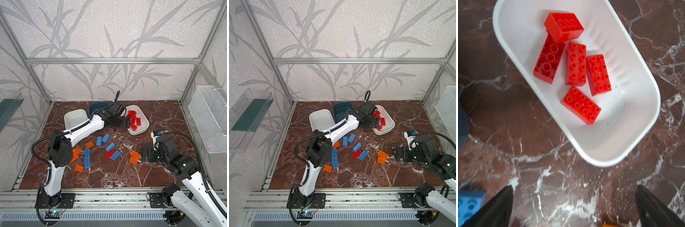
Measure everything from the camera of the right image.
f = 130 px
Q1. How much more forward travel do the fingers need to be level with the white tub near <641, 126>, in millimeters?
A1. 117 mm

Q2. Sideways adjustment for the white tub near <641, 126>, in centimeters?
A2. Right 11 cm

